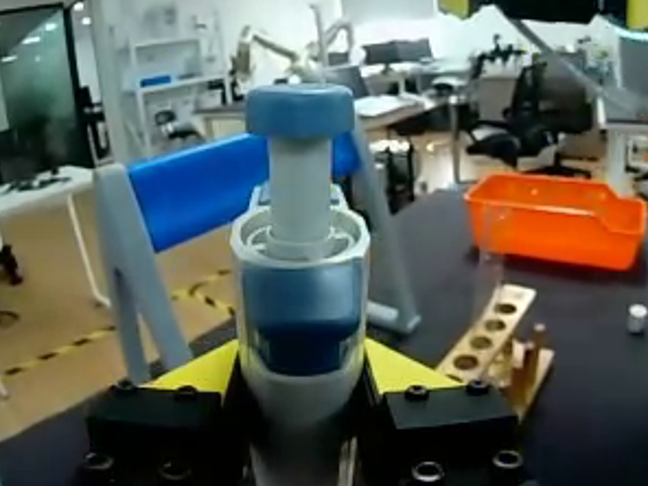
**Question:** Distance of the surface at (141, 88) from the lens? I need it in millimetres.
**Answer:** 4179 mm

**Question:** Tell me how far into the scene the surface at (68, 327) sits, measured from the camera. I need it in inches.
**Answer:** 80.6 in

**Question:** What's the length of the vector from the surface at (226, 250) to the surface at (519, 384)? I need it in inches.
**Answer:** 99.5 in

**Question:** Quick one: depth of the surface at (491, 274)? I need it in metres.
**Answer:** 0.451 m

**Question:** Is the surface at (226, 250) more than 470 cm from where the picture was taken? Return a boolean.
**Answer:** false

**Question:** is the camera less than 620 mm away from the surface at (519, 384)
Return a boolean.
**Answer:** true

